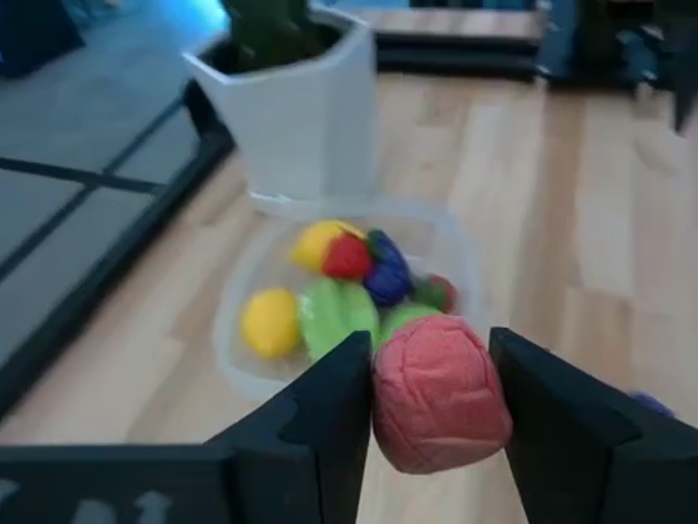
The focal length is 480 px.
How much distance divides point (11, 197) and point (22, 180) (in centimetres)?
11.4

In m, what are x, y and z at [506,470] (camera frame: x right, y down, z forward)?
(0.093, 0.122, 0.271)

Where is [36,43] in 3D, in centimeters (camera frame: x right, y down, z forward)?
(-189.2, -132.5, 303.4)

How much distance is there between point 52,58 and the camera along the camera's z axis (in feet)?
10.315

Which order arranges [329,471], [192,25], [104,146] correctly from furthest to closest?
[192,25] → [104,146] → [329,471]

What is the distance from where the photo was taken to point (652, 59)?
49.3 centimetres

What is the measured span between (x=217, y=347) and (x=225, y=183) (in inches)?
9.24

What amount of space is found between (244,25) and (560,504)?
373 millimetres

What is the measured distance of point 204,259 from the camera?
430 mm

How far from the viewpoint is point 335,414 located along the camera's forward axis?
6.8 cm

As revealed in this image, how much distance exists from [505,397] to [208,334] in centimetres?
31.6

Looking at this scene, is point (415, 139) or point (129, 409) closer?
point (129, 409)

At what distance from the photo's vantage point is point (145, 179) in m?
2.063

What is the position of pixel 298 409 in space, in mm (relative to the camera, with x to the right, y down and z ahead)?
(-7, 21, 69)

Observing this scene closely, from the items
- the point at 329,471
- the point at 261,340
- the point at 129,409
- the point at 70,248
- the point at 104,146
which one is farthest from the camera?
the point at 104,146

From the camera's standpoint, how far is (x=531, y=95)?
530mm

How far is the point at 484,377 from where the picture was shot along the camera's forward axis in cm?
8.7

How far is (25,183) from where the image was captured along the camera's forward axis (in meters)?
2.174

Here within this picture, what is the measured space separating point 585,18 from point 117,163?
2117mm

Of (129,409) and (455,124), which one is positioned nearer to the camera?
(129,409)

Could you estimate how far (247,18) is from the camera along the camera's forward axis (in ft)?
1.161

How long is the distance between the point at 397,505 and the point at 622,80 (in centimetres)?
48.3

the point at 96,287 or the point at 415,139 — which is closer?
the point at 96,287
